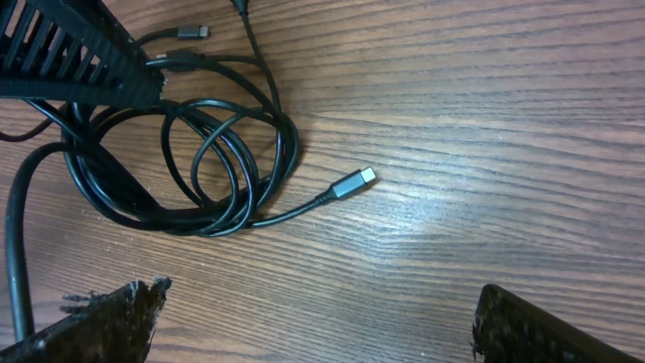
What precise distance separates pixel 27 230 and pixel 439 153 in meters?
0.36

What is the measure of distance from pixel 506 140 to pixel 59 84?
0.725ft

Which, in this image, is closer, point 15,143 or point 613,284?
point 613,284

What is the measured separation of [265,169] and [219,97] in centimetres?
7.4

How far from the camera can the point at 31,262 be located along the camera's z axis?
0.955 feet

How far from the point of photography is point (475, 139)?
7.69 inches

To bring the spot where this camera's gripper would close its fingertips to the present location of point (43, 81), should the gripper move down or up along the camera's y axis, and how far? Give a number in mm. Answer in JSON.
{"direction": "up", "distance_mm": 73}

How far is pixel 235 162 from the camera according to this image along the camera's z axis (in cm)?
24.2

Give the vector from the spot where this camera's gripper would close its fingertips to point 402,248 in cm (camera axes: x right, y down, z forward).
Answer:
(5.0, 0.7, 10.4)

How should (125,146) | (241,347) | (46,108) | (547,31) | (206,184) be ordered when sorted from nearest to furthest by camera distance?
(46,108) < (547,31) < (241,347) < (206,184) < (125,146)

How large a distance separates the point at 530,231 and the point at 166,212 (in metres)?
0.22

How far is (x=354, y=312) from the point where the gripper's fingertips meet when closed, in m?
0.12

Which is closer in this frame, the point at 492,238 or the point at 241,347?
the point at 492,238

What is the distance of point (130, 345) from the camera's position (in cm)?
8.3

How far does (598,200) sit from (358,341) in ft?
0.51

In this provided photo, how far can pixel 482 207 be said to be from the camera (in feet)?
0.62

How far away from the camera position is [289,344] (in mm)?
210

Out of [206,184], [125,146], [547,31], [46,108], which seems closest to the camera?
[46,108]

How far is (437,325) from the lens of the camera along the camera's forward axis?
18.6cm

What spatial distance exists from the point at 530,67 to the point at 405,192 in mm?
104

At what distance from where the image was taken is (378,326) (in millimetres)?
196

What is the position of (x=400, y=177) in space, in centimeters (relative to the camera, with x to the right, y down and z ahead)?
(5.1, -0.1, 20.5)

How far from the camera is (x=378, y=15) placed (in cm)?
22.7

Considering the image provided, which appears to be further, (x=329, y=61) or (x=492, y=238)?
(x=329, y=61)

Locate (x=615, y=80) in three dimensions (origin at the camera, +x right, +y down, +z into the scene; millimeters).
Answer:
(162, -55, 178)

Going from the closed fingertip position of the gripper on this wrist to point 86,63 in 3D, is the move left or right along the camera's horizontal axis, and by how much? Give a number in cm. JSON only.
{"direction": "left", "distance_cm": 9.3}

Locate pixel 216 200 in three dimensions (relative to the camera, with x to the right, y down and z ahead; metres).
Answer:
(-0.077, 0.015, 0.243)
